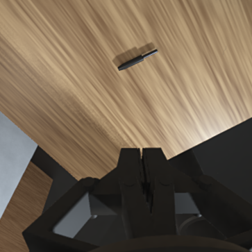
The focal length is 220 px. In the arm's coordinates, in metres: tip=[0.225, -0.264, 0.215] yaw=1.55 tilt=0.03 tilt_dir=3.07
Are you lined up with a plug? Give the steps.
Plug: pixel (135, 60)
Going straight down, the gripper lands at: (126, 59)
Gap right in the picture: about 0.010 m
Gap up in the picture: about 0.000 m
Picture right, in the arm's axes = (cos(yaw), sin(yaw)) = (cos(1.55), sin(1.55)) = (0.021, 1.000)
Picture up, in the arm's axes = (-sin(yaw), cos(yaw)) = (-1.000, 0.021)
Move = gap right * picture right + gap up * picture up = 0.010 * (0.021, 1.000) + 0.000 * (-1.000, 0.021) = (0.000, 0.010) m
New position = tip + move = (0.225, -0.264) + (0.000, 0.010) = (0.225, -0.254) m
Length of the move = sqrt(0.000^2 + 0.010^2) = 0.010 m
Lined up (within 0.02 m)? 0.010 < 0.02, so yes
